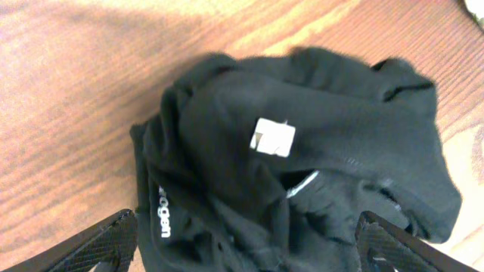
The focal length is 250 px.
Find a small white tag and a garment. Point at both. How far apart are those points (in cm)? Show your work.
Small white tag: pixel (273, 137), depth: about 19.0 cm
Garment: pixel (357, 108), depth: about 18.7 cm
Difference across the image: about 6.8 cm
Depth difference = 19.0 - 18.7 = 0.3 cm
Total distance = sqrt(difference across the image^2 + depth difference^2) = sqrt(6.8^2 + 0.3^2) = 6.8 cm
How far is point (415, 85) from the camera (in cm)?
18.7
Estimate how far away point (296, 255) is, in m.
0.16
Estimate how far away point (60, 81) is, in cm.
24.1
